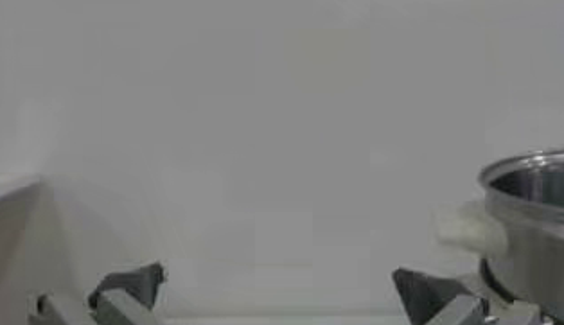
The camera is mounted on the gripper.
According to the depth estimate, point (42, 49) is 0.76 m from the camera.
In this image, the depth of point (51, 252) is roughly 0.81 m.
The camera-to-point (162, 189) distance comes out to 0.77 m.
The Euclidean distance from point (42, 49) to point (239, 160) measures 0.30 m.
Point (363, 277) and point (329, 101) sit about 0.22 m from each other.
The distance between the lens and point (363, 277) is 0.75 m.
